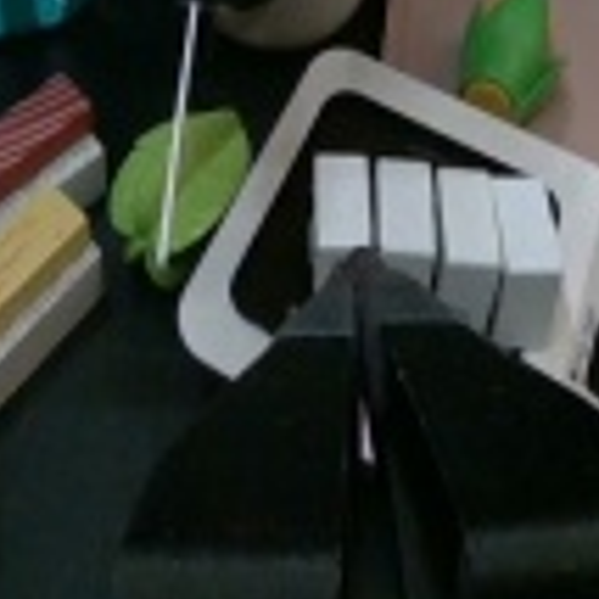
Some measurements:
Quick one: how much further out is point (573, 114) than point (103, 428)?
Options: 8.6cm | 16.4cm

8.6cm

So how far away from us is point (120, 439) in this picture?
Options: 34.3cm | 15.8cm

34.3cm

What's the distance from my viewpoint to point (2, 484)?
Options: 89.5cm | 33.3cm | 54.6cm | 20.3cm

33.3cm

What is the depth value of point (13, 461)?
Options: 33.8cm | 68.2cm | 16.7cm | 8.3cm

33.8cm

